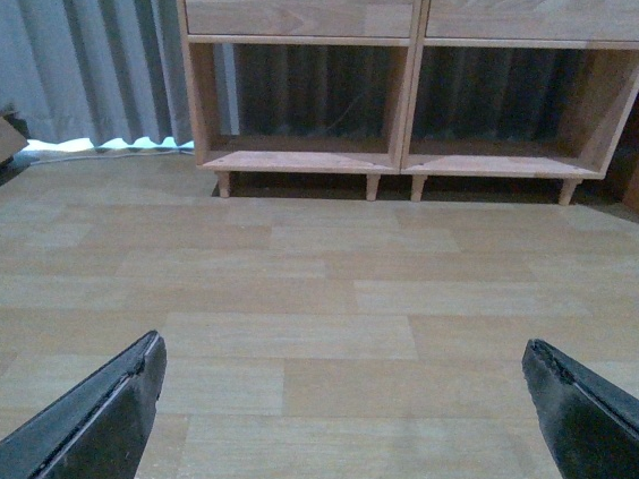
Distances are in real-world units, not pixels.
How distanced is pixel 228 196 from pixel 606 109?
116.7cm

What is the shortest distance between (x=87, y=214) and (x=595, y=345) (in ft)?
4.20

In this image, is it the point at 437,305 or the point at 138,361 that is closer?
the point at 138,361

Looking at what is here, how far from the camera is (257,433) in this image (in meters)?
0.67

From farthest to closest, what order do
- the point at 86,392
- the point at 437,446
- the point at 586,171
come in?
the point at 586,171
the point at 437,446
the point at 86,392

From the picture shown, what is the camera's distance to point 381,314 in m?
0.92

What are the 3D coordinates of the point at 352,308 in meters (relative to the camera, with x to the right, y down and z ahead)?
(0.069, 0.143, 0.936)

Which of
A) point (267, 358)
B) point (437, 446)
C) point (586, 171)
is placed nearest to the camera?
point (437, 446)

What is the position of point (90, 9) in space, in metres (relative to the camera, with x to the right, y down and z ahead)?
(-0.772, -0.774, 1.513)

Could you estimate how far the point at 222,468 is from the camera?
2.021ft

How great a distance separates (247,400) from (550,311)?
64.8cm

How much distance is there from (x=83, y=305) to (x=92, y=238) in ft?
0.96

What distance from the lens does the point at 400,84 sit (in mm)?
1312

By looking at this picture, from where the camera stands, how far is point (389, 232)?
4.034 feet

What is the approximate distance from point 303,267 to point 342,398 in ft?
1.27

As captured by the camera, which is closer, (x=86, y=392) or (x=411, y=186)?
(x=86, y=392)

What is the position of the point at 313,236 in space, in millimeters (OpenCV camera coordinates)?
(-17, -8, 1195)

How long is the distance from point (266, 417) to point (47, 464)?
0.68 m

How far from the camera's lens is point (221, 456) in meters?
0.63

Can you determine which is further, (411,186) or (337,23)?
(411,186)

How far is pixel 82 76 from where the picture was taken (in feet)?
5.32

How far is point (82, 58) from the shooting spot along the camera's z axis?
1.59 m

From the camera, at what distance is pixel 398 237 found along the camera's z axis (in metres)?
1.21
